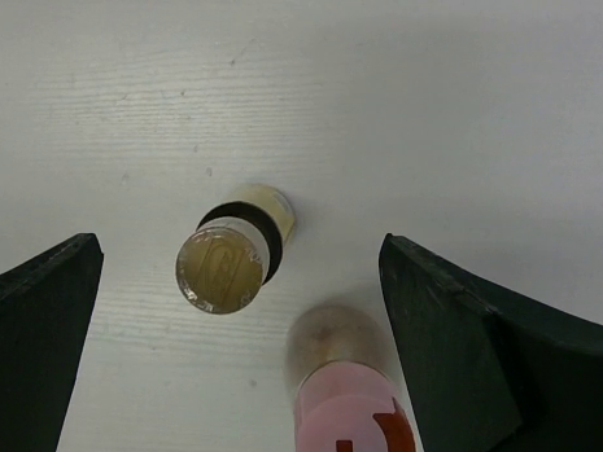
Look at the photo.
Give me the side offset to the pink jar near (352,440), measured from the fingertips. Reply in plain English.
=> The sideways correction needed to align the end effector with the pink jar near (352,440) is 4.5 centimeters right.
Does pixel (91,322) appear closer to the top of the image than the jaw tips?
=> No.
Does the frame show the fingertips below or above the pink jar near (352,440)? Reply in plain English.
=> The fingertips appear above the pink jar near (352,440) in the frame.
